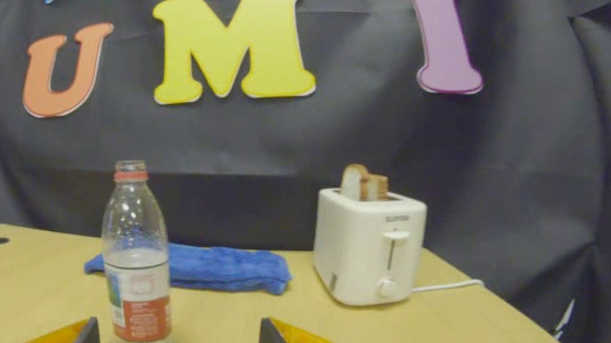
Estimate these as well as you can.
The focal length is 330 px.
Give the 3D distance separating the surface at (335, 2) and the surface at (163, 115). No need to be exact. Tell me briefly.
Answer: Close to 48 cm.
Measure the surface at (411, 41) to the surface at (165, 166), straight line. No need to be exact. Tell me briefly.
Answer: Best guess: 60 cm.
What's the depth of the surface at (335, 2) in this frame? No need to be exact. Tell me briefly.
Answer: 62 cm or so.
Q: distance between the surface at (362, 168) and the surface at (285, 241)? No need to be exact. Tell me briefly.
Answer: Looks like 25 cm.
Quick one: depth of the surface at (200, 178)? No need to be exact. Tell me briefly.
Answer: 63 cm or so.
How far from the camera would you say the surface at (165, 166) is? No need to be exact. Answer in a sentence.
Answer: Its depth is about 63 cm.
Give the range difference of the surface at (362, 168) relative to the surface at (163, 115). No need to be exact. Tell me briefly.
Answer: Something like -11 cm.
